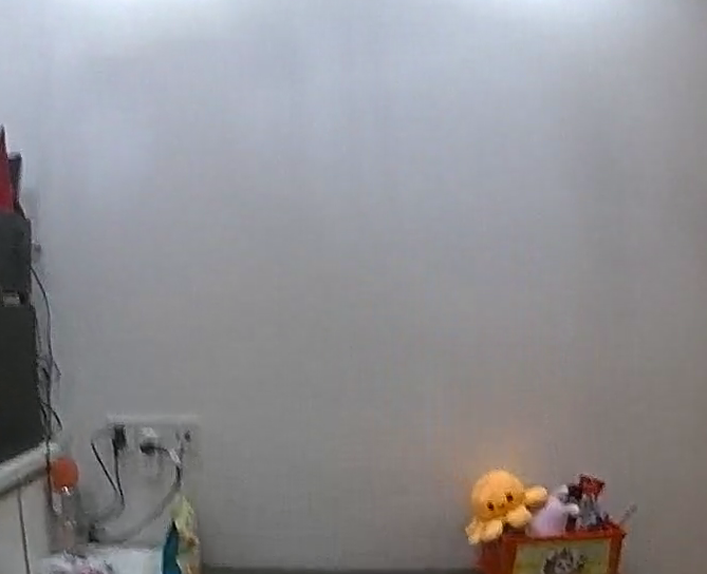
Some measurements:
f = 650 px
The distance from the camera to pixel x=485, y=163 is 159 centimeters.
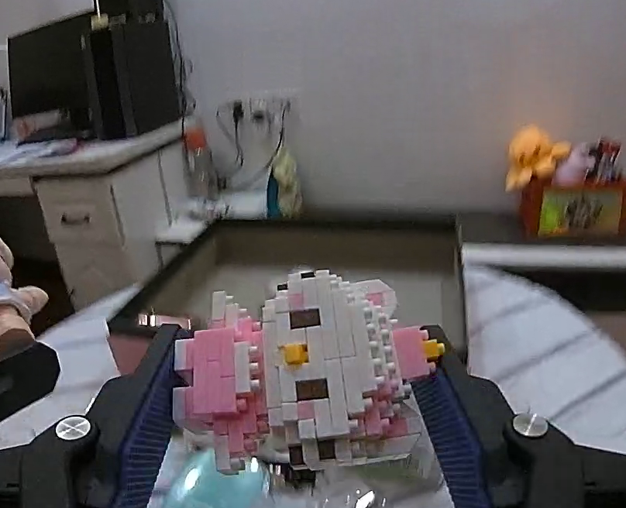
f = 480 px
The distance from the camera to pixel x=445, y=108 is 134 centimeters.
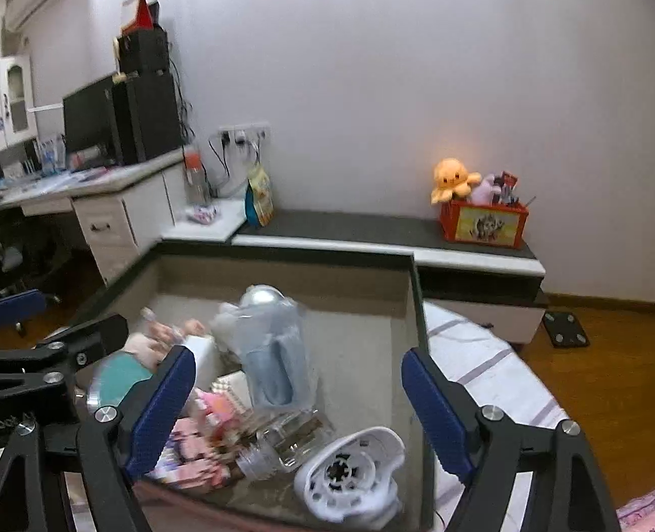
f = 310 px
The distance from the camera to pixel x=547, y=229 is 116 centimeters.
